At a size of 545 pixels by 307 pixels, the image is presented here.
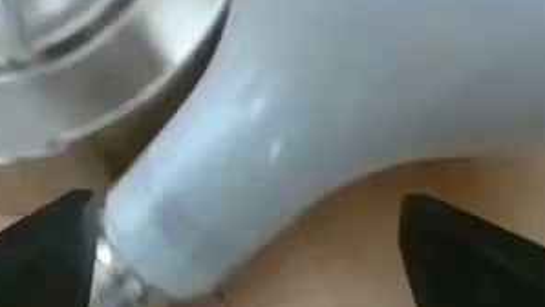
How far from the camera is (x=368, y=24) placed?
98 mm

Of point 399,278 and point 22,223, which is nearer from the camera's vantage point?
point 22,223

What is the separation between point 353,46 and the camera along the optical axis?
0.100 meters

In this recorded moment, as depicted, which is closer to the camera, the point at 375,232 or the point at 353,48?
the point at 353,48

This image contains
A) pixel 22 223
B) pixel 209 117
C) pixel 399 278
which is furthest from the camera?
pixel 399 278

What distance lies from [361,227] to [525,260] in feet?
0.236

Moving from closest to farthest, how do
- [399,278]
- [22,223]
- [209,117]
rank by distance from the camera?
[22,223]
[209,117]
[399,278]

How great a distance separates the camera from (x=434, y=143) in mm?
108

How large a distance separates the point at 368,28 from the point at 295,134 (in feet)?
0.075

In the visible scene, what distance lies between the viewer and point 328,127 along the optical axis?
10.7 cm

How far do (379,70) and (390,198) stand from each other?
2.41 inches

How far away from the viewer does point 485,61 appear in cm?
9.6

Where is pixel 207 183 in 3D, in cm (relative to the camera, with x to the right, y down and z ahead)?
(-1.3, 0.6, 11.2)

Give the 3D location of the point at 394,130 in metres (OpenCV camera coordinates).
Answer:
(0.021, -0.004, 0.106)

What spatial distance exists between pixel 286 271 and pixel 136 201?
5.0 centimetres

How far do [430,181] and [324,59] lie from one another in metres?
0.065

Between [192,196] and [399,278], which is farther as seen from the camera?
[399,278]

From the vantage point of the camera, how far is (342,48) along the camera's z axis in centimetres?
10.1

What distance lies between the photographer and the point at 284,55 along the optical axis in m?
0.105

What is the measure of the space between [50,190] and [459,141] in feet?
0.340

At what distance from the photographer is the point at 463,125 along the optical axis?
0.341ft

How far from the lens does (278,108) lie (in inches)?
4.22

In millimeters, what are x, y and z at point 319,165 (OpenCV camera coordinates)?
(8, 2, 111)
